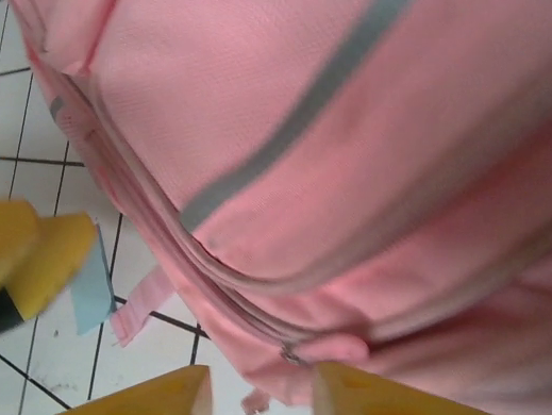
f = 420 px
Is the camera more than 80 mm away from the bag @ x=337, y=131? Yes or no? yes
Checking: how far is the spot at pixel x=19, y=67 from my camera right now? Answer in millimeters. 463 mm
